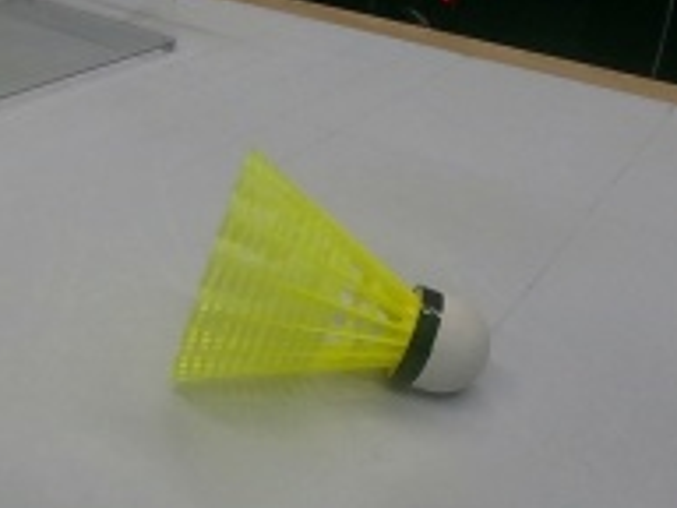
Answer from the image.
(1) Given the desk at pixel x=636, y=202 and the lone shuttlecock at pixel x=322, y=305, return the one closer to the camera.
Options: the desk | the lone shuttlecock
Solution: the lone shuttlecock
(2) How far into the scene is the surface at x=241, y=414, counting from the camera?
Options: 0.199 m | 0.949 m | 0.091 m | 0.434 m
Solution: 0.199 m
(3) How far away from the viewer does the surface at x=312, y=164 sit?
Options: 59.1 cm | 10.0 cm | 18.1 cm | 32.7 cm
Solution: 32.7 cm
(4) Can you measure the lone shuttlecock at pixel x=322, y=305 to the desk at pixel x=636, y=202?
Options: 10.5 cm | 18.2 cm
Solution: 18.2 cm
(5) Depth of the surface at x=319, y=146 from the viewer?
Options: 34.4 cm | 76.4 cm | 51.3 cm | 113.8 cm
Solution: 34.4 cm
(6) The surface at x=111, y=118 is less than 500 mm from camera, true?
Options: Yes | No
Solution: Yes
